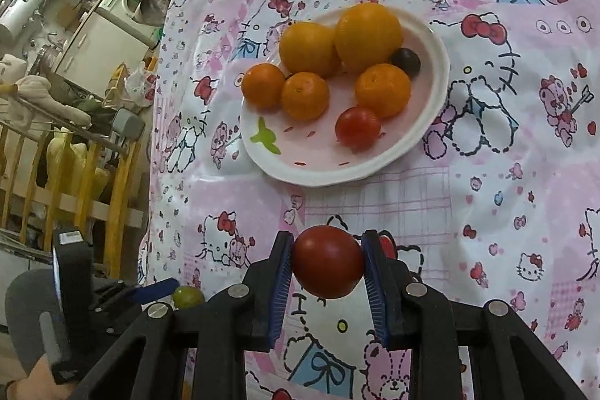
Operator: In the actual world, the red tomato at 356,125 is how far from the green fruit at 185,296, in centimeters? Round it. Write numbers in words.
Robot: twenty-three centimetres
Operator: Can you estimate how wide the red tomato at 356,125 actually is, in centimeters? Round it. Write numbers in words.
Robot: three centimetres
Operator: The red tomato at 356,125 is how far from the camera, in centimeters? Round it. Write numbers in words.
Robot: twenty centimetres
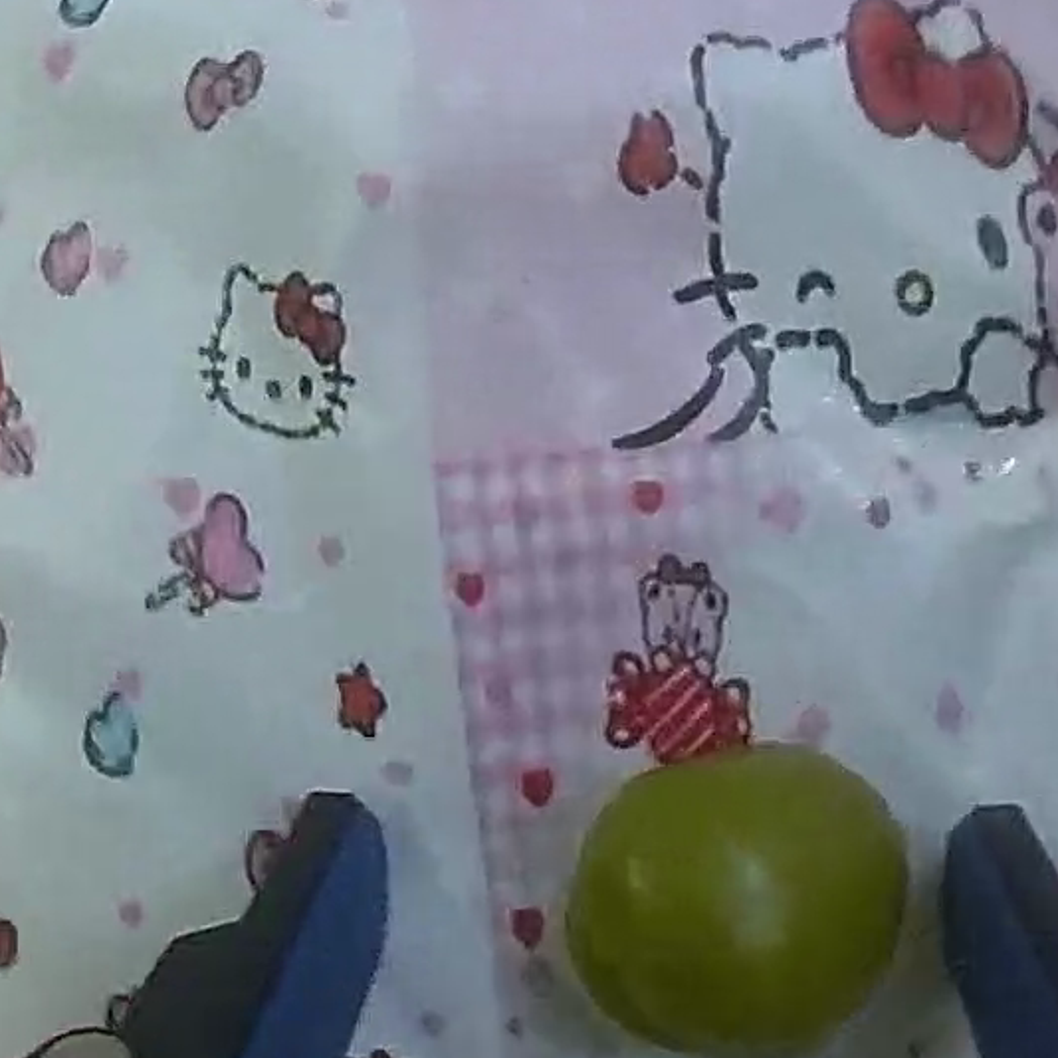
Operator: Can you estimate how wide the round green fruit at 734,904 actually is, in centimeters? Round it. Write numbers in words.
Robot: three centimetres
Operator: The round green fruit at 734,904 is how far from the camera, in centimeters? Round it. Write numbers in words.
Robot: ten centimetres
